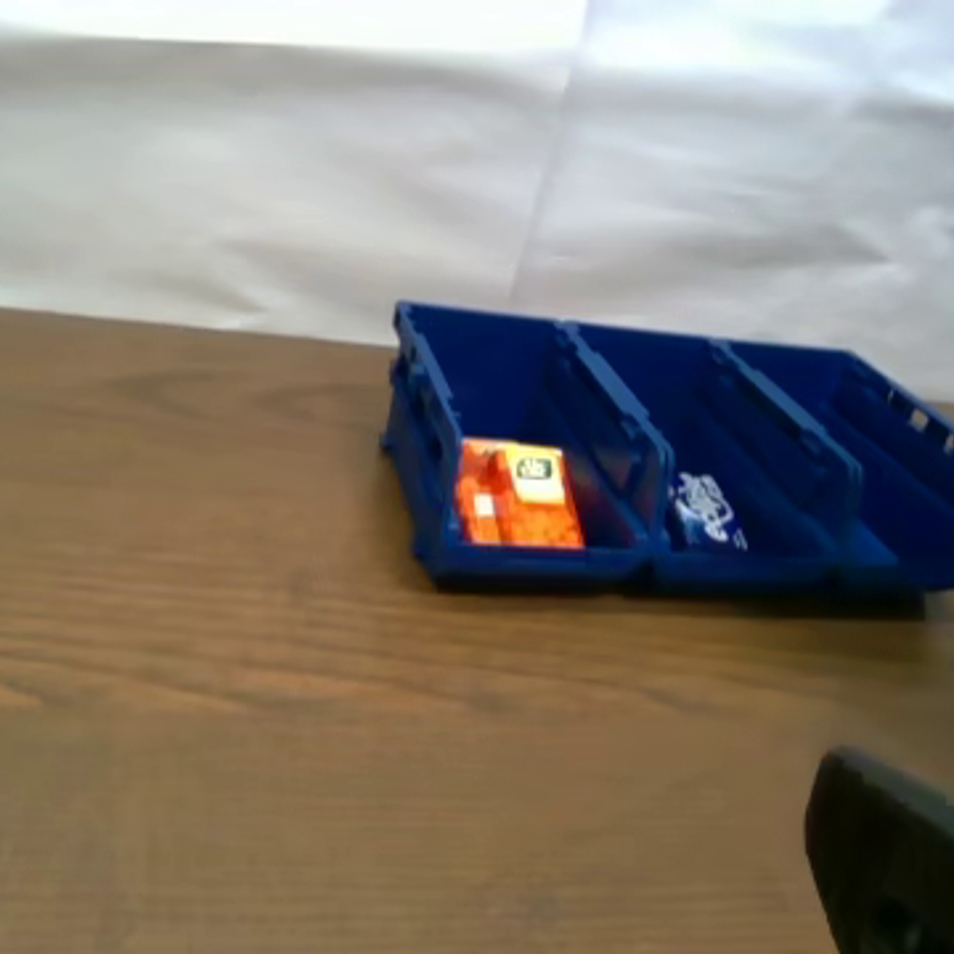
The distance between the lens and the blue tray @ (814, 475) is 0.414 m.
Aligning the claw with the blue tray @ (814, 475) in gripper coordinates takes 0.192 m right and 0.109 m down.
